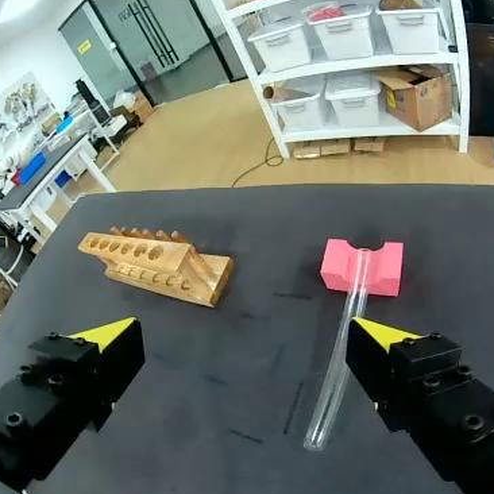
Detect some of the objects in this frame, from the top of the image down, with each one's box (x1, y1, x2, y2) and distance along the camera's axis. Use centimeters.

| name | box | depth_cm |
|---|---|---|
| white plastic storage bin | [309, 5, 374, 59] | 106.9 |
| white plastic storage bin | [377, 8, 441, 54] | 92.4 |
| white plastic storage bin | [247, 19, 310, 72] | 124.2 |
| white metal shelf | [258, 38, 458, 85] | 107.8 |
| brown cardboard box | [373, 66, 452, 131] | 113.8 |
| white plastic storage bin | [325, 73, 381, 128] | 132.9 |
| white plastic storage bin | [273, 76, 329, 131] | 152.7 |
| white metal shelf | [282, 111, 460, 143] | 137.3 |
| wooden test tube rack | [78, 227, 234, 306] | 30.2 |
| pink foam block | [321, 239, 404, 297] | 27.4 |

